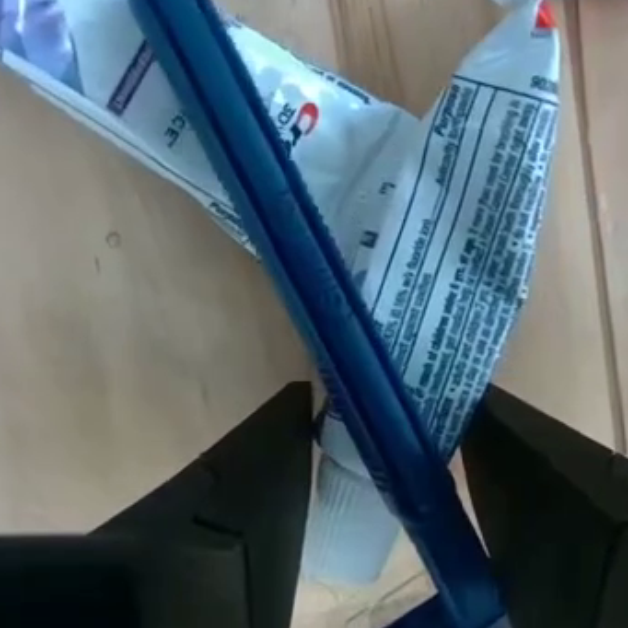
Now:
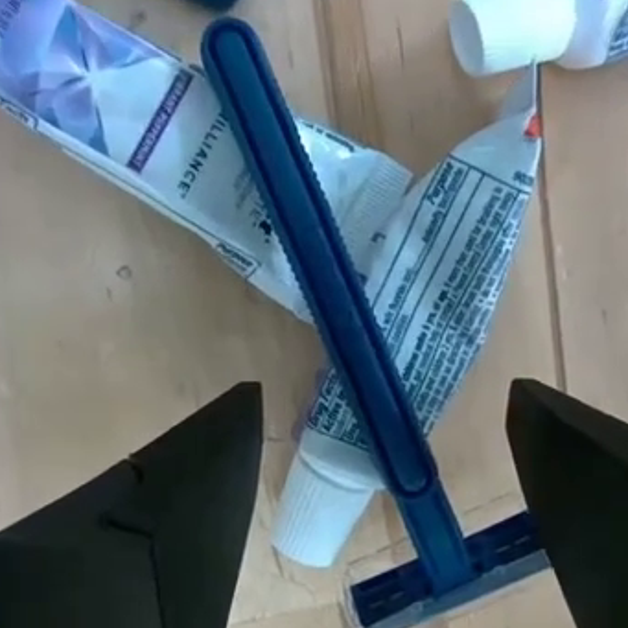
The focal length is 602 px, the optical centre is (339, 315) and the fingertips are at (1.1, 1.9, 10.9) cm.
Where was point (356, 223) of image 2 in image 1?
[369, 179]
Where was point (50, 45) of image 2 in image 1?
out of view
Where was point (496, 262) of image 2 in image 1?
[526, 193]
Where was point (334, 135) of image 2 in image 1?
[346, 84]
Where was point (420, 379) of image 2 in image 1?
[453, 347]
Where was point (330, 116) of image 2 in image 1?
[341, 63]
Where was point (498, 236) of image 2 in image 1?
[523, 161]
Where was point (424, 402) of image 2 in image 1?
[461, 374]
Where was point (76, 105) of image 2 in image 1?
[47, 33]
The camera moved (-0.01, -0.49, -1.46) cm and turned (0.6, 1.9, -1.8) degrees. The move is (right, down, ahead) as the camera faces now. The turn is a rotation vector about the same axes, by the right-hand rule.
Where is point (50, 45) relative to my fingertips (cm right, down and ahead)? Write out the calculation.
In image 1: out of view, so can't triangulate
Depth by eye ≈ 9.3 cm
Right of the camera = (x - centre x) · depth / focal length = (50 - 339) · 9.3 / 602 = -4.5 cm
Down from the camera = (y - centre y) · depth / focal length = (45 - 315) · 9.3 / 602 = -4.2 cm
Offset = (right, down, depth) - fingertips = (-4.5, -4.2, 9.3) - (1.1, 1.9, 10.9) = (-5.6, -6.1, -1.6) cm
Between the fingers? no
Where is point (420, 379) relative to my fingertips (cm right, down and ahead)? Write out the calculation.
In image 1: (453, 347)
Lens distortion: small
Without the rotation = (453, 347) rotated by (-0.6, -1.9, 1.8) degrees = (431, 356)
Disparity in y = 356 - 379 = -23 px
Pixels from centre = 356 - 315 = 41 px
Depth = (focal length · move down - pixels from centre · move ahead) / disparity = (602 · (-0.49) - 41 · (-1.46)) / (-23) = (-294.98 - (-59.86)) / (-23) = -235.12 / (-23) = 10.2 cm
Right of the camera = (x - centre x) · depth / focal length = (420 - 339) · 10.2 / 602 = 1.4 cm
Down from the camera = (y - centre y) · depth / focal length = (379 - 315) · 10.2 / 602 = 1.1 cm
Offset = (right, down, depth) - fingertips = (1.4, 1.1, 10.2) - (1.1, 1.9, 10.9) = (0.3, -0.8, -0.7) cm
Between the fingers? yes
